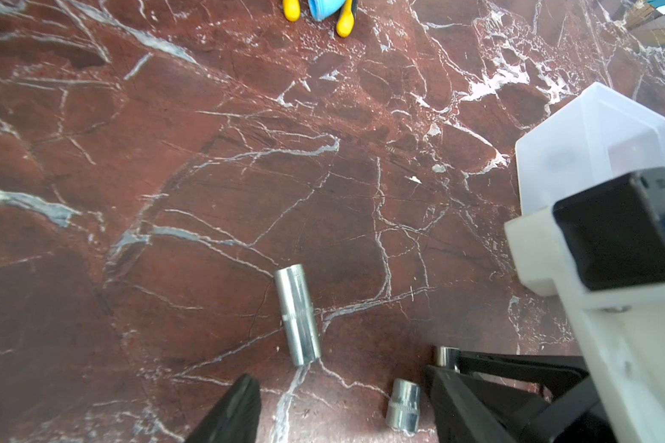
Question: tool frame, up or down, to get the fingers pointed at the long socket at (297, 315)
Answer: Down

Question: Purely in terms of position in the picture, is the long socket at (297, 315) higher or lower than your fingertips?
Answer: Higher

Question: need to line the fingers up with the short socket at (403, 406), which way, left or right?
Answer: Right

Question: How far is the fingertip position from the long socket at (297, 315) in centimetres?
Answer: Approximately 6.1 centimeters

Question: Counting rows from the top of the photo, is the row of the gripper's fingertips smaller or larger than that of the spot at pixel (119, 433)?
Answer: Smaller

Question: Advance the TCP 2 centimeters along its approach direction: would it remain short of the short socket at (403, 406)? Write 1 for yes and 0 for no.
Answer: 1

